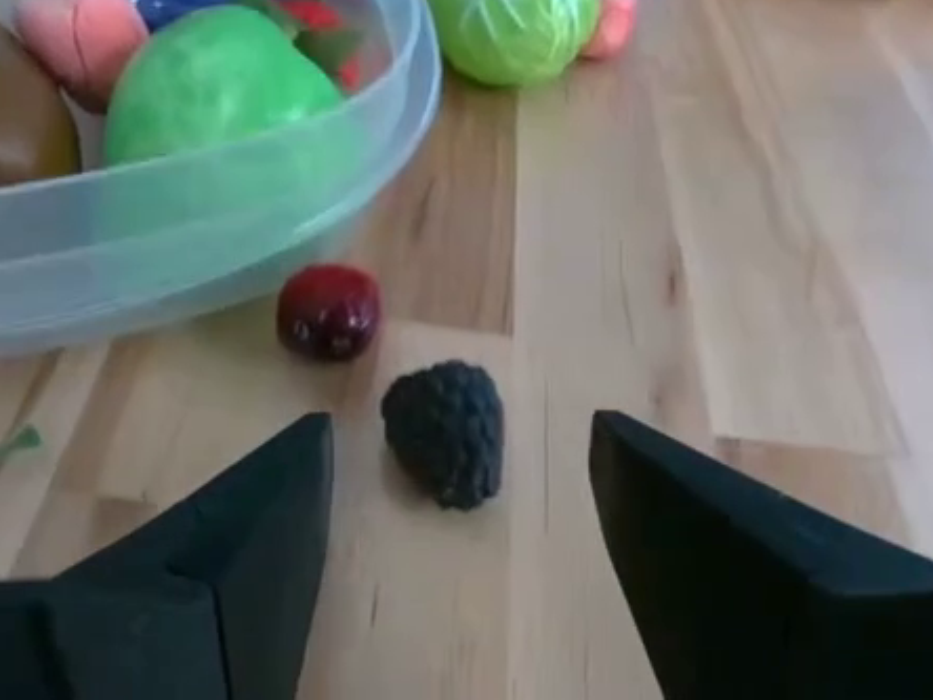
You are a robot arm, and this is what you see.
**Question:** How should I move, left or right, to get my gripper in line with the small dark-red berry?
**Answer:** left

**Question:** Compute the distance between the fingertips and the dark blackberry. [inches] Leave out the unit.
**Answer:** 0.6

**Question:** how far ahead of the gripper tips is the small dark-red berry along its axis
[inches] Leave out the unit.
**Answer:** 1.4

